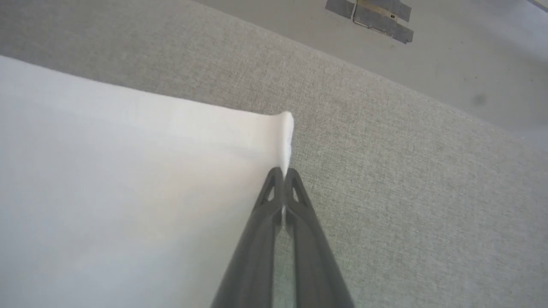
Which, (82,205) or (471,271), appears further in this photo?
(471,271)

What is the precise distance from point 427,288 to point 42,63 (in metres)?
0.258

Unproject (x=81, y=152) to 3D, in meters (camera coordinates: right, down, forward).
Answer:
(-0.100, -0.001, 0.105)

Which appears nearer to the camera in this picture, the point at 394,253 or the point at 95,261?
the point at 95,261

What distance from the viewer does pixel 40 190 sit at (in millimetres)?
99

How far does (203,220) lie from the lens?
10.6 cm

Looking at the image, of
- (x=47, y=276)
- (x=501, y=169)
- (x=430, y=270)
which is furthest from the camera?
(x=501, y=169)

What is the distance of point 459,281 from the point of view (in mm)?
123

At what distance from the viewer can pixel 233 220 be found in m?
0.104

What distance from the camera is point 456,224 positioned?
12.8cm

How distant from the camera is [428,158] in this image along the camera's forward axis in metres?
0.135

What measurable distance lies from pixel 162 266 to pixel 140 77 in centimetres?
10.4

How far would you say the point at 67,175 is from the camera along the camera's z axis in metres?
0.102

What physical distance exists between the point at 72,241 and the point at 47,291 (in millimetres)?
25

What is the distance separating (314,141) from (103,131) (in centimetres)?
11.6

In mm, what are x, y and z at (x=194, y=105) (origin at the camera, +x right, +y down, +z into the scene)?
(-45, -27, 117)

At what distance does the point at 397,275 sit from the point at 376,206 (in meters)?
0.040

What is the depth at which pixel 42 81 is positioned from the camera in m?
0.110

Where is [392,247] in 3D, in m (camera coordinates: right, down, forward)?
(0.068, 0.054, 0.120)

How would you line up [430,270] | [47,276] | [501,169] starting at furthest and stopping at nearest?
[501,169]
[430,270]
[47,276]

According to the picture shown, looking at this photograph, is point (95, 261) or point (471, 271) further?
point (471, 271)

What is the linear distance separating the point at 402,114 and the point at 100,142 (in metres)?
0.181

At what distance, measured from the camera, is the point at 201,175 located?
111 millimetres
